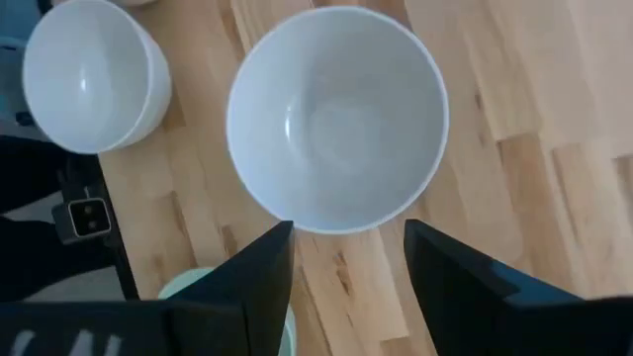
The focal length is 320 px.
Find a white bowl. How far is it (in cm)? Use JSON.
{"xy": [95, 72], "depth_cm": 36.5}
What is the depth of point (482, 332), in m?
0.06
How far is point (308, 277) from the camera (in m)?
0.37
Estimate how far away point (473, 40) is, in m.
0.32
